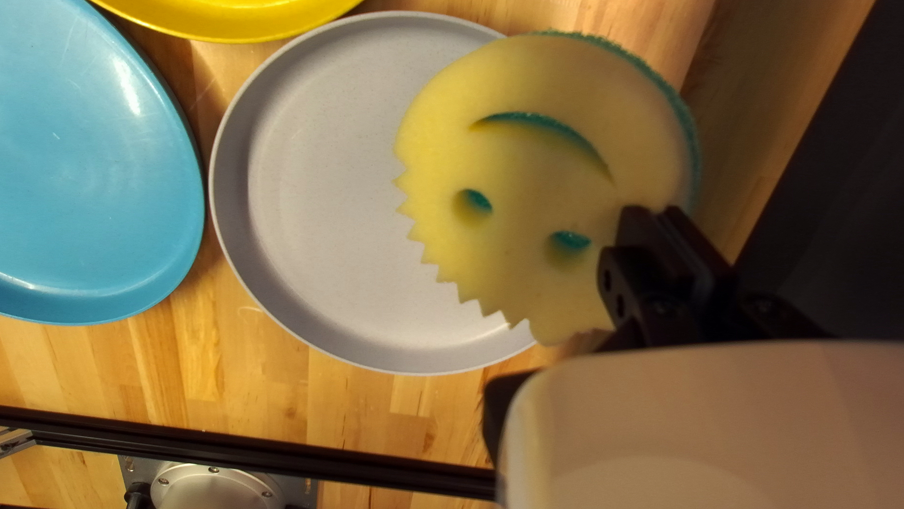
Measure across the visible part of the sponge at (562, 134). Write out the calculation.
Physical size ≈ 9.6 cm
Edge pixels: (459, 297), (618, 46)
Size in the image = √((618 - 459)² + (297 - 46)²) = 297 px
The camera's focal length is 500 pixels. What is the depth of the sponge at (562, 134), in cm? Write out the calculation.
Depth = focal length · physical size / size in the image = 500 · 9.6 / 297 = 16.2 cm
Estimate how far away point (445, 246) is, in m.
0.17
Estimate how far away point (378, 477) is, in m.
0.46
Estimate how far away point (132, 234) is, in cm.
34.7
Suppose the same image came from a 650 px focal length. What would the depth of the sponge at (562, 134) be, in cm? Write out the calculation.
Depth = focal length · physical size / size in the image = 650 · 9.6 / 297 = 21.0 cm
